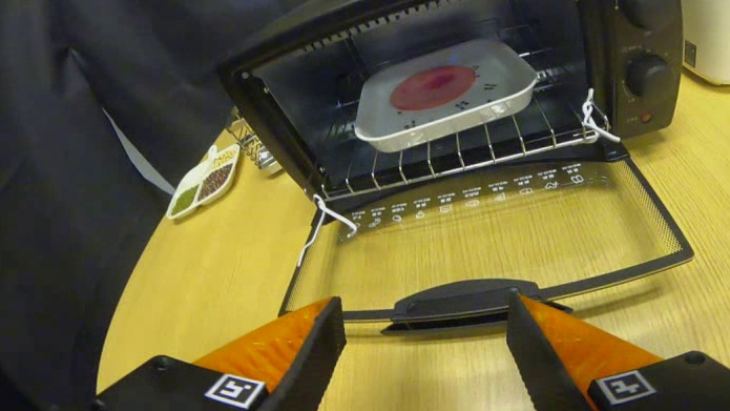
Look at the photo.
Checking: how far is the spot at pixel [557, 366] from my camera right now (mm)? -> Around 82 mm.
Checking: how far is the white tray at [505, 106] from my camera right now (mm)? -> Around 208 mm.
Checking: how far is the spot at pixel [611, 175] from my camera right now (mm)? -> Around 214 mm.
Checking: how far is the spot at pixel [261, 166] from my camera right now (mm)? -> Around 443 mm.
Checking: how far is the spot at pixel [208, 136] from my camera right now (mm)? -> Around 779 mm.
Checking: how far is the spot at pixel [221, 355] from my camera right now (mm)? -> Around 100 mm.
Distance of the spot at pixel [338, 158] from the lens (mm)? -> Around 315 mm.
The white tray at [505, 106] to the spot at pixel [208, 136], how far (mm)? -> Around 759 mm.
